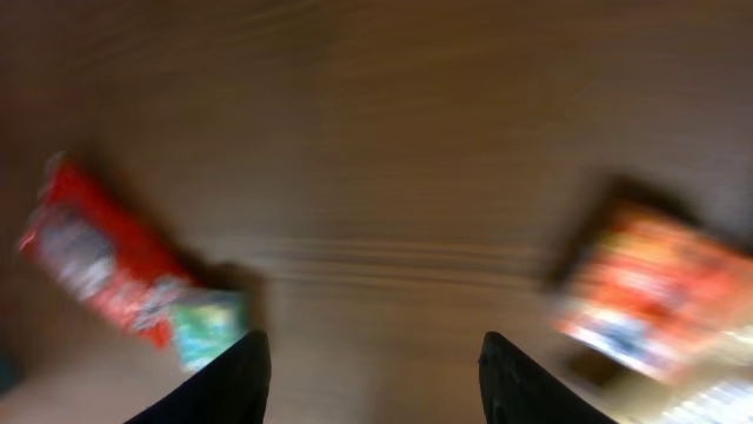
the red crinkly plastic snack packet at column 106, row 257 sideways distance from gripper:
22.6 centimetres to the left.
remaining fingertip advance to the red crinkly plastic snack packet at column 106, row 257:
20.0 centimetres.
